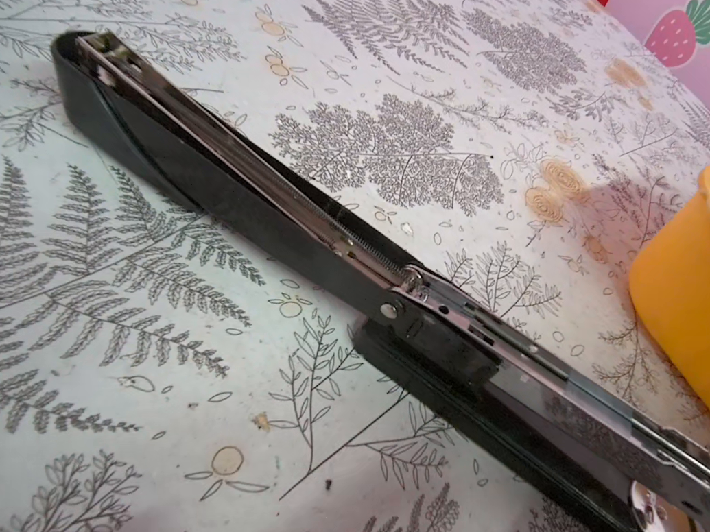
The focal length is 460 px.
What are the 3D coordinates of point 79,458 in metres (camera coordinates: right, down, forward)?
(-0.072, 0.048, 0.125)

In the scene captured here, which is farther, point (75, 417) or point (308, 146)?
point (308, 146)

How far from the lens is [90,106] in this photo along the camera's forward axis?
0.587ft

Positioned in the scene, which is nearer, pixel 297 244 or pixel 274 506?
pixel 274 506

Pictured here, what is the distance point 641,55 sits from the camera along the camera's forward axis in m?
0.552

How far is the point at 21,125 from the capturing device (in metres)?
0.187

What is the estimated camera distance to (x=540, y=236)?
25.4cm

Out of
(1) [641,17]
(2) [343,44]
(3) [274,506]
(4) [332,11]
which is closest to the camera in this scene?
(3) [274,506]

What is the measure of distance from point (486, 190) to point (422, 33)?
152mm

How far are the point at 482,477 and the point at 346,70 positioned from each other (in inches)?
8.90

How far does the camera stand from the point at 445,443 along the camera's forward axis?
158 millimetres

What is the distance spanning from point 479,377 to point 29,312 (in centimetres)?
14.0

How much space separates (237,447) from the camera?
0.451 feet

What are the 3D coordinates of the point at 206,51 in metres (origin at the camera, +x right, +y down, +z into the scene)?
(-0.072, -0.097, 0.251)

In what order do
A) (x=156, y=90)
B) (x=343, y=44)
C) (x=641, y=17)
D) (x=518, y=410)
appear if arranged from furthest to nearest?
1. (x=641, y=17)
2. (x=343, y=44)
3. (x=156, y=90)
4. (x=518, y=410)

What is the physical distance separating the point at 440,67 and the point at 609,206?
148 mm

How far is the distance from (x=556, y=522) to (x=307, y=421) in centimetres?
9.6

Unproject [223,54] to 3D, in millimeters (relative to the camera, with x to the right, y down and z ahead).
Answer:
(-64, -98, 255)

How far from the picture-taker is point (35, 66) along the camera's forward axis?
207mm

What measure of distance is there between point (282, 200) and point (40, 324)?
0.079 m

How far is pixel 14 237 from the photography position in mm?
158

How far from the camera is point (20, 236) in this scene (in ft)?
0.522

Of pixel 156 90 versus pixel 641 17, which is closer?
pixel 156 90
